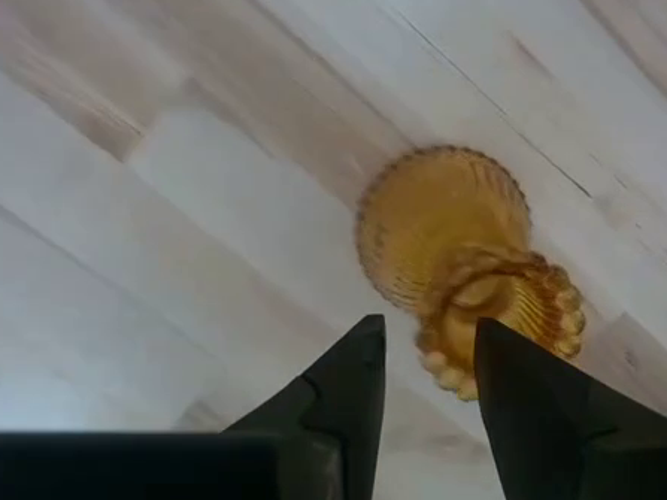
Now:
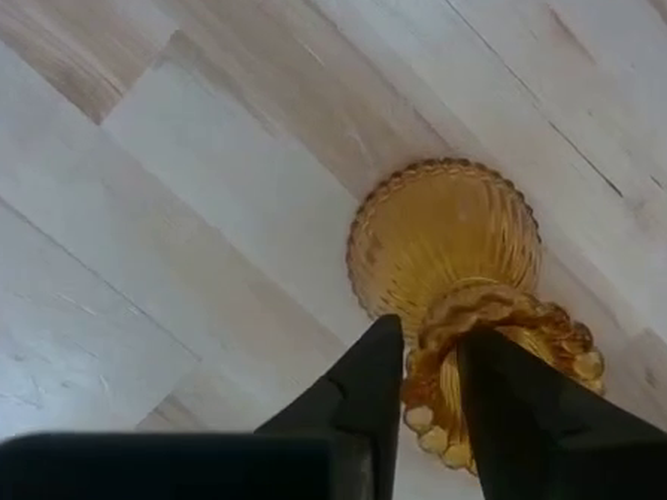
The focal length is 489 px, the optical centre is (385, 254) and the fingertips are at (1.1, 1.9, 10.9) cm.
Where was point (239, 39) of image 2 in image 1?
[242, 83]
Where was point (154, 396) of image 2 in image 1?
[182, 400]
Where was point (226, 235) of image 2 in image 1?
[234, 250]
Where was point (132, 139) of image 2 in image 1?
[152, 173]
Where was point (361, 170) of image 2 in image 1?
[354, 185]
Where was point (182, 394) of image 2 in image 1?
[206, 397]
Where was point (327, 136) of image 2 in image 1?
[322, 159]
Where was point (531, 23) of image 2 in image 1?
[498, 53]
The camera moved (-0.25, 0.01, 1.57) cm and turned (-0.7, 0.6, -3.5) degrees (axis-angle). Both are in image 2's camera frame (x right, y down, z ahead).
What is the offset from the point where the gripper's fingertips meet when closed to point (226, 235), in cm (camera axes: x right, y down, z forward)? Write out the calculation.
Same point in image 1: (234, 250)
Lens distortion: small
With the camera's turn undone = (234, 250) rotated by (0.7, -0.6, 3.5) degrees = (229, 235)
Parallax in x = 229 − 226 = 3 px, too small to triangulate
Depth ≈ 13.2 cm
Right of the camera = (x − centre x) × depth / focal length = (226 − 385) × 13.2 / 489 = -4.3 cm
Down from the camera = (y − centre y) × depth / focal length = (235 − 254) × 13.2 / 489 = -0.5 cm
From the fingertips = (right, down, depth) − fingertips = (-4.3, -0.5, 13.2) − (1.1, 1.9, 10.9) = (-5.4, -2.4, 2.3) cm
Between the fingers? no
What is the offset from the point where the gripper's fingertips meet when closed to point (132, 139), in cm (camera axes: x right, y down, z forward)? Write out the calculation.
Same point in image 1: (152, 173)
Lens distortion: small
With the camera's turn undone = (152, 173) rotated by (0.7, -0.6, 3.5) degrees = (151, 152)
Parallax in x = 151 − 132 = 19 px
Pixels from centre = 151 − 385 = -234 px
Depth = (focal length × move right − pixels from centre × move ahead) / parallax = (489 × (-0.25) − (-234) × 1.57) / 19 = (-122.25 − (-367.38)) / 19 = 245.13 / 19 = 12.9 cm
Right of the camera = (x − centre x) × depth / focal length = (132 − 385) × 12.9 / 489 = -6.7 cm
Down from the camera = (y − centre y) × depth / focal length = (139 − 254) × 12.9 / 489 = -3.0 cm
From the fingertips = (right, down, depth) − fingertips = (-6.7, -3.0, 12.9) − (1.1, 1.9, 10.9) = (-7.8, -4.9, 2.0) cm
Between the fingers? no
